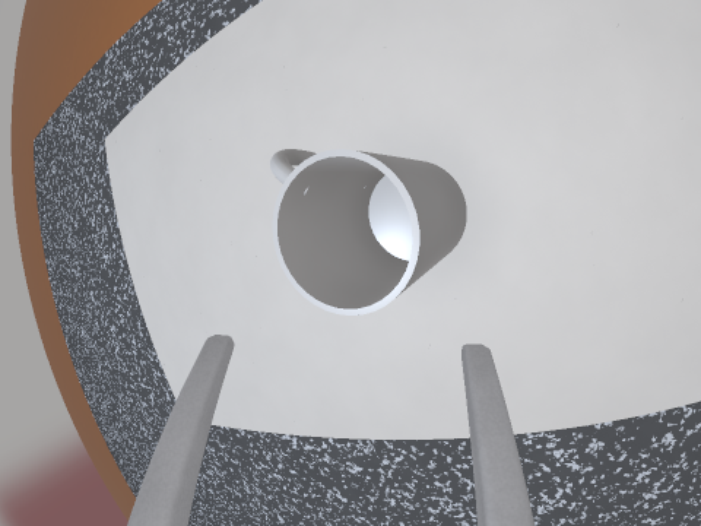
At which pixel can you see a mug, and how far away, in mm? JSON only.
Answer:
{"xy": [361, 225], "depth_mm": 248}

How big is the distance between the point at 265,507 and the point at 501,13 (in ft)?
1.953

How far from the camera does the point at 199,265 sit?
36.3 centimetres

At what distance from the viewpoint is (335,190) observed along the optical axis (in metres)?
0.206

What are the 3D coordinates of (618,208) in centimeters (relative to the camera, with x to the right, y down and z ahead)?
(16.3, -3.4, 18.3)

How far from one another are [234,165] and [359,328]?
0.586ft

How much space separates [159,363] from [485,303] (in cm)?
42.9

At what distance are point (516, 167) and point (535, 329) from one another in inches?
4.26

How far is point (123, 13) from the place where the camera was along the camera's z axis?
138.0 cm

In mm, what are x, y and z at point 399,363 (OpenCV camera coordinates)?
(37, 77, 278)

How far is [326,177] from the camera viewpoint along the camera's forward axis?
0.605 ft

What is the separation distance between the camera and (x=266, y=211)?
0.306m

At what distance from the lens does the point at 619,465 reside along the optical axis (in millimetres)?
207

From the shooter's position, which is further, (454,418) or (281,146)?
(281,146)

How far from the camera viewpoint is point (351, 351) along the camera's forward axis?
29.6cm

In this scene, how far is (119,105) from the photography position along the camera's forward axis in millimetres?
397

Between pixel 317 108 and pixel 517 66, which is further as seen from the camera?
pixel 317 108

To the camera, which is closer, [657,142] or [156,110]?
[657,142]
